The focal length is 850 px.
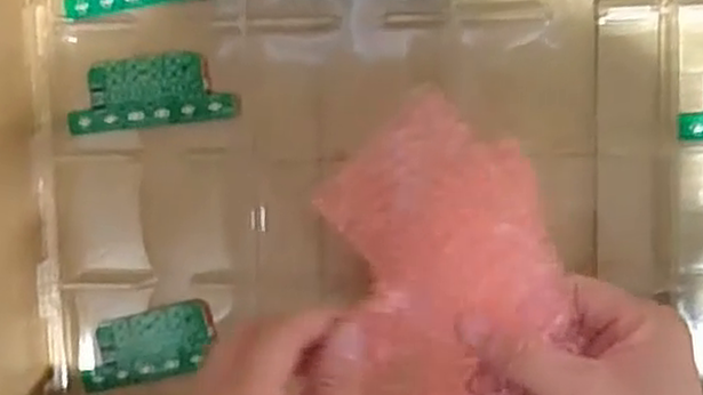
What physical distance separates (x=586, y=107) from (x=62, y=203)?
0.420 metres

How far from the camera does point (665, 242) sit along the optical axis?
0.625 m

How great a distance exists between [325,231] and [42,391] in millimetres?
266

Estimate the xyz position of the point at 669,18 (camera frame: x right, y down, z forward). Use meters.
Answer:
(0.228, -0.128, 0.598)

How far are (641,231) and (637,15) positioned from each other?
0.523 ft

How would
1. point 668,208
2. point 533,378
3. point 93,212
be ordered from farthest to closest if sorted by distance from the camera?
point 93,212, point 668,208, point 533,378

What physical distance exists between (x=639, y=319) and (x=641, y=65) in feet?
1.097

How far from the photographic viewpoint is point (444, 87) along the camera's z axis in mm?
642

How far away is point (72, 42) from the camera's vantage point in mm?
664

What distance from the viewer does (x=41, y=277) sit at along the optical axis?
2.217 feet

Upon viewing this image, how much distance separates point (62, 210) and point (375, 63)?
0.281m

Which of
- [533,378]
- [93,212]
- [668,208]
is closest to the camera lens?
[533,378]

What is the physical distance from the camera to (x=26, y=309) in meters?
0.675

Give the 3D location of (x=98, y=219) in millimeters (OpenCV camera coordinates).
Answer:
(-228, 20, 775)

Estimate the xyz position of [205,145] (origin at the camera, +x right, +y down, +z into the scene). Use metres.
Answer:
(-0.113, -0.040, 0.661)

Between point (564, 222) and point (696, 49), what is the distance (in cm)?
15.8

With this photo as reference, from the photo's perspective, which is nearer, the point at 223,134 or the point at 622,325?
the point at 622,325

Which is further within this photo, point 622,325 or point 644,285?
point 644,285

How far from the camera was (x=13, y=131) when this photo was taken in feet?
2.135

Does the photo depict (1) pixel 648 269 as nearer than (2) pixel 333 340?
No

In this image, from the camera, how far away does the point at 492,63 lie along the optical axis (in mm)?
636

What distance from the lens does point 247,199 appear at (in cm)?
65.9

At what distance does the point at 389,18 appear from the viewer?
631 mm
